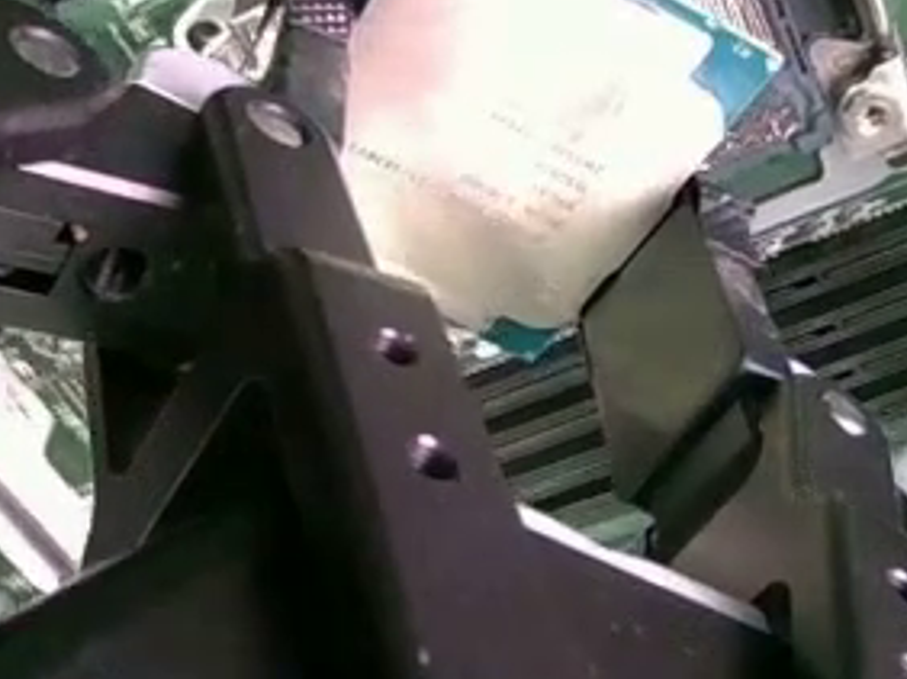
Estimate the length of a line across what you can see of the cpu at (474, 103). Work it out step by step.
Physical size ≈ 4.2 cm
Edge pixels: (351, 29), (660, 215)
Size in pixels = √((660 − 351)² + (215 − 29)²) = 361 px
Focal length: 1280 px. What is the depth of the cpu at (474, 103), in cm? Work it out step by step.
Distance = focal length × physical size / size in pixels = 1280 × 4.2 / 361 = 14.9 cm
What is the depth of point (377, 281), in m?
0.093
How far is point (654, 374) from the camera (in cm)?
14.0
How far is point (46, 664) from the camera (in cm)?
6.2
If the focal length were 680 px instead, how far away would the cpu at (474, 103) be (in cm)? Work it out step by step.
Distance = focal length × physical size / size in pixels = 680 × 4.2 / 361 = 7.9 cm
